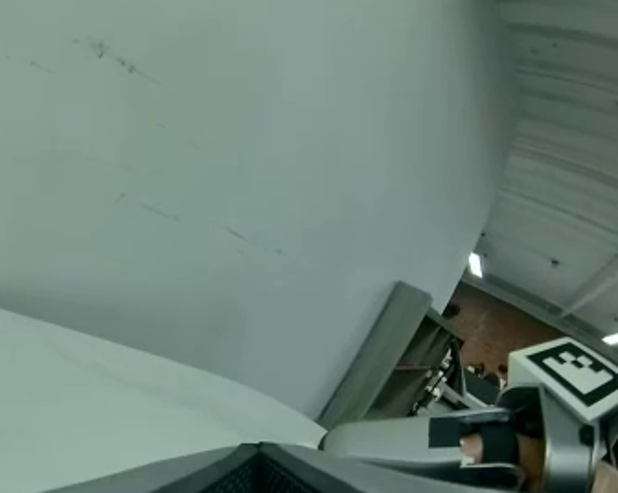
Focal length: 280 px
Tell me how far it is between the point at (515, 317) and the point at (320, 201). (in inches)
242.1
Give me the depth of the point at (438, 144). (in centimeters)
91.3
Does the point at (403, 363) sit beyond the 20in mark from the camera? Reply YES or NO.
YES
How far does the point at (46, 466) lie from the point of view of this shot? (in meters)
0.094
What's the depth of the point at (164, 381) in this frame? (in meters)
0.263
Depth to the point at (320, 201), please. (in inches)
22.9
